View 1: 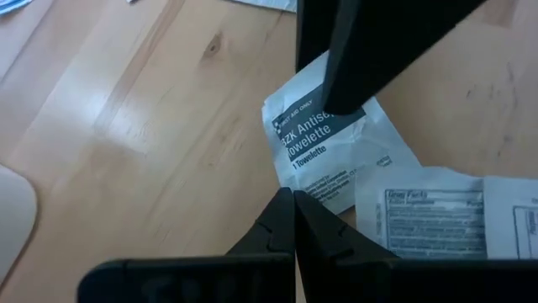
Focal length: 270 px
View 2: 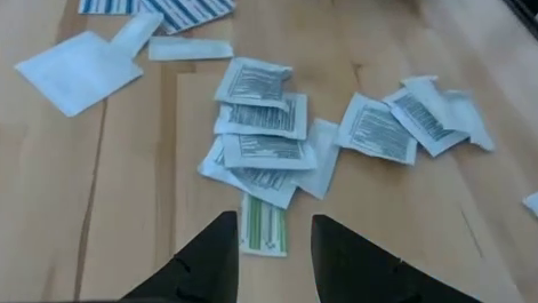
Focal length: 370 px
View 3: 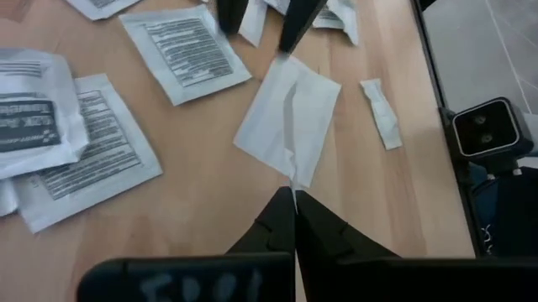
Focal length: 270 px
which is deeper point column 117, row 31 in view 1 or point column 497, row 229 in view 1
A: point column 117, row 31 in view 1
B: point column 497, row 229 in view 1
A: point column 117, row 31 in view 1

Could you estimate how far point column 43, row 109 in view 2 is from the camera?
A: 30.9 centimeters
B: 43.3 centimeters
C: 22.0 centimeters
C: 22.0 centimeters

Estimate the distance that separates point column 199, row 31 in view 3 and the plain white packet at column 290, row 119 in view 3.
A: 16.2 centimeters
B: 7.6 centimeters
B: 7.6 centimeters

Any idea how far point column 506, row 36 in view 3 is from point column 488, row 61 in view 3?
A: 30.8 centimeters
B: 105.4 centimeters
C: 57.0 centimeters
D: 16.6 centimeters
C: 57.0 centimeters

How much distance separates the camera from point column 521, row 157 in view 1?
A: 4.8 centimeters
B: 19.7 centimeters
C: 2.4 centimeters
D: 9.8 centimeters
D: 9.8 centimeters

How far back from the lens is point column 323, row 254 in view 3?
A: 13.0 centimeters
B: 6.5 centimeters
B: 6.5 centimeters

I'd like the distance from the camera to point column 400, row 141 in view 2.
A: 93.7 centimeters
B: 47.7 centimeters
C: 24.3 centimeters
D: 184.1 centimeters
C: 24.3 centimeters

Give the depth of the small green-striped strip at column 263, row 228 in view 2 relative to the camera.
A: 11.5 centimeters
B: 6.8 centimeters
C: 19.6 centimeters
C: 19.6 centimeters

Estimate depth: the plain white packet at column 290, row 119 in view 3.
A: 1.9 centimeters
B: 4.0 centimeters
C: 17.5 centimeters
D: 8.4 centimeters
C: 17.5 centimeters

